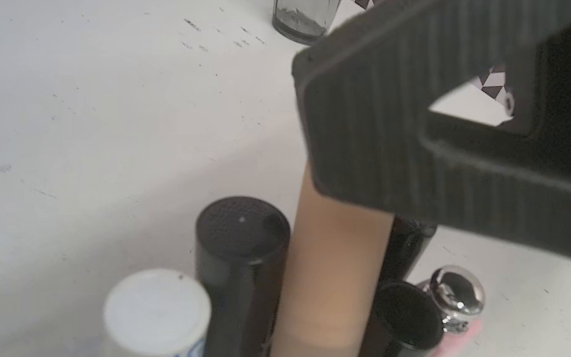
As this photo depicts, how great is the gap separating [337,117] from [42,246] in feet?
0.61

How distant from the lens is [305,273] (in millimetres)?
90

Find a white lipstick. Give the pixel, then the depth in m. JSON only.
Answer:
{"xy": [156, 331], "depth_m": 0.084}

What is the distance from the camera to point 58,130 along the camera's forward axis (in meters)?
0.26

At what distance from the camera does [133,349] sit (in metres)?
0.08

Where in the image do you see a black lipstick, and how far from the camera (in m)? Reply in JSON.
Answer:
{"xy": [242, 282], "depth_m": 0.093}

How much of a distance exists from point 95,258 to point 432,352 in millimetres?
160

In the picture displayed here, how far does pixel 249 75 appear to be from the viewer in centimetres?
38.2

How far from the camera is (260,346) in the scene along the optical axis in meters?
0.11

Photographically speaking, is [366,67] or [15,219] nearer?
[366,67]

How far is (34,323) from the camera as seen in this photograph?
175mm

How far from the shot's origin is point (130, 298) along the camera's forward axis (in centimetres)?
8.7

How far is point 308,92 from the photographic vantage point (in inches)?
2.45

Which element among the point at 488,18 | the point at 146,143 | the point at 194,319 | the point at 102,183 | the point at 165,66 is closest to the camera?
the point at 488,18

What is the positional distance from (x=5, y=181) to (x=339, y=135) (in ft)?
0.71

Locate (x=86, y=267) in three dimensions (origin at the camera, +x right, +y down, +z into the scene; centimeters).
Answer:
(-8.9, 4.0, 19.9)

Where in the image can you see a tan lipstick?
(307,331)

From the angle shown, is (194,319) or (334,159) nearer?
(334,159)

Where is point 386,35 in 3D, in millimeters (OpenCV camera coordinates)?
(14, -18, 57)
